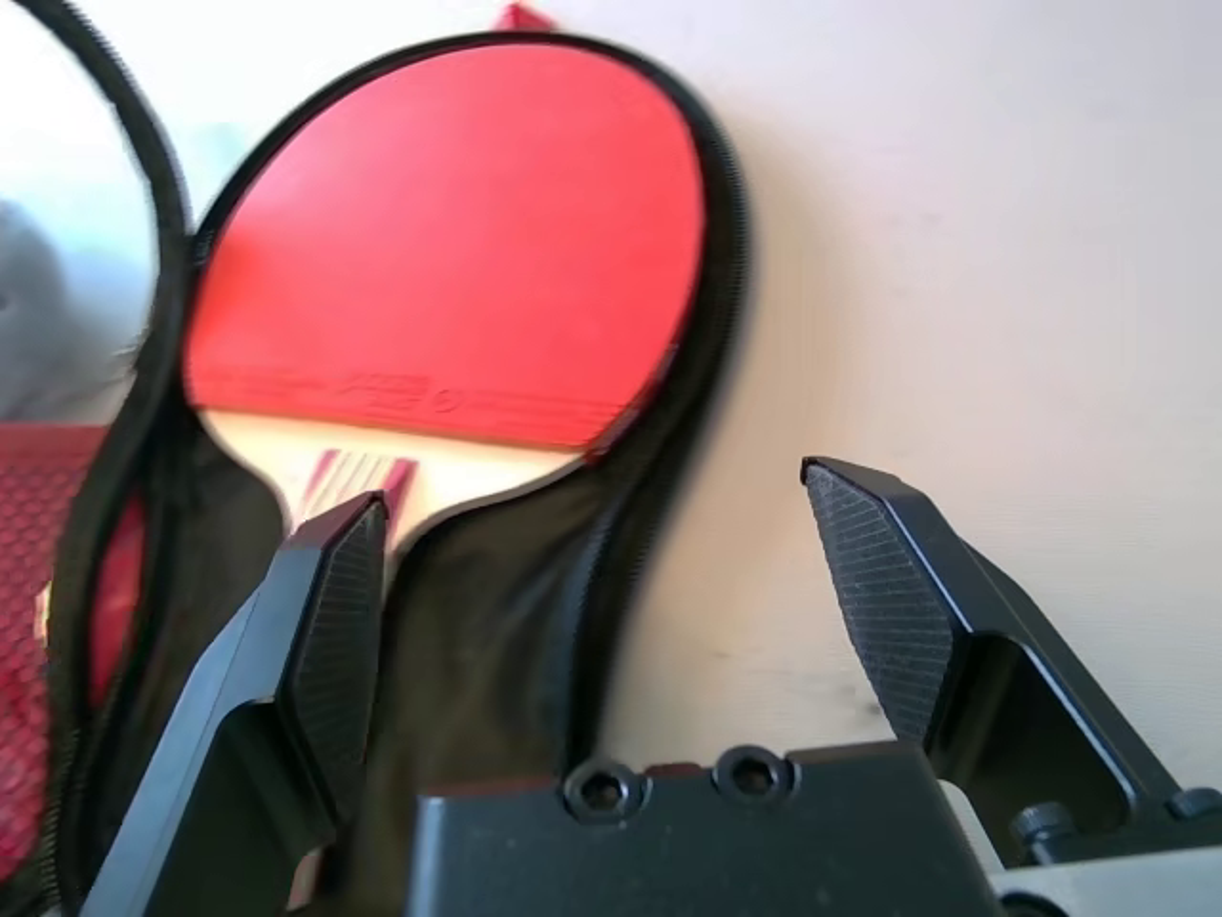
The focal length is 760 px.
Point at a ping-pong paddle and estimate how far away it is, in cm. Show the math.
Location: (447, 285)
Edges: (187, 385), (699, 169)
Size in the image = sqrt((699 - 187)^2 + (385 - 169)^2) = 556 px
Actual size ≈ 15.2 cm
Distance = focal length * actual size / size in the image = 760 * 15.2 / 556 = 20.8 cm
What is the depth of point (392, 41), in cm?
25.8
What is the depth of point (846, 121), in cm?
20.5
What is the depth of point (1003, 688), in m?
0.083
